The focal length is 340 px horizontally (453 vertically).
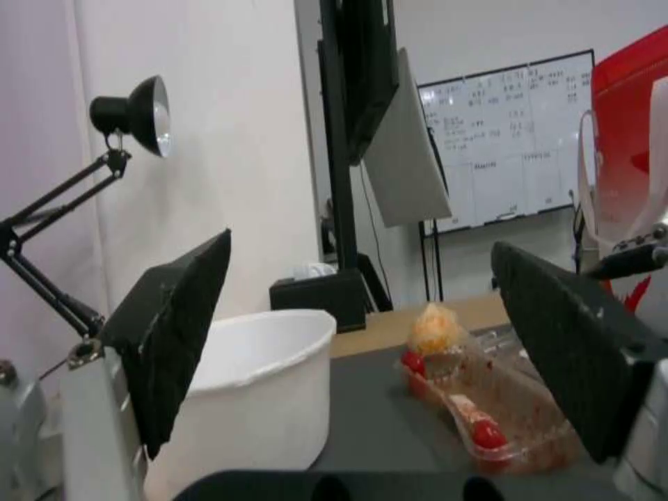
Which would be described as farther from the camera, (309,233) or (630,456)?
(309,233)

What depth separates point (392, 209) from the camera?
6.785 feet

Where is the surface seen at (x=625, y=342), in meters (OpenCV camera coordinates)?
(0.067, 0.015, 0.076)

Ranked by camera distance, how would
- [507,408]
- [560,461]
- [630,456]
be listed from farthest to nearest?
[507,408]
[560,461]
[630,456]

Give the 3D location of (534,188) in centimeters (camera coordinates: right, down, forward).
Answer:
(172.8, -40.9, 288.5)

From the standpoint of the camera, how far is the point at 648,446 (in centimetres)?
7.2

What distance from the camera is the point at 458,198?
113.26 inches

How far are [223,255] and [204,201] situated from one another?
77.6 cm

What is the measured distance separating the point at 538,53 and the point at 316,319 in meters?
3.306

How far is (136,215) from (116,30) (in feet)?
1.133

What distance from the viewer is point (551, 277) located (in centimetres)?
9.6

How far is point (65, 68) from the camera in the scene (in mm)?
799

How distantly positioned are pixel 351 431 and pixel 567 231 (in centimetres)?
339.8

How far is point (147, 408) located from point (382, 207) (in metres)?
2.074

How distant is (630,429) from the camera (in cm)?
7.7

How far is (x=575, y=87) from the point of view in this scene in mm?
2822

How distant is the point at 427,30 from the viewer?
2903 mm

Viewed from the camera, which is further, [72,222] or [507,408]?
[72,222]

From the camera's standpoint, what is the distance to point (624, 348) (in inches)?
2.96

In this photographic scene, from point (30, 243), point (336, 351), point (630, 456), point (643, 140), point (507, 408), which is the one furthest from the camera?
point (30, 243)

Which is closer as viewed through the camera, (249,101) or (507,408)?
(507,408)

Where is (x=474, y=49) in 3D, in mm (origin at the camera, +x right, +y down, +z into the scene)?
(1220, -1311, 2887)

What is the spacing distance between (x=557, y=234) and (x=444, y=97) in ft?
4.576
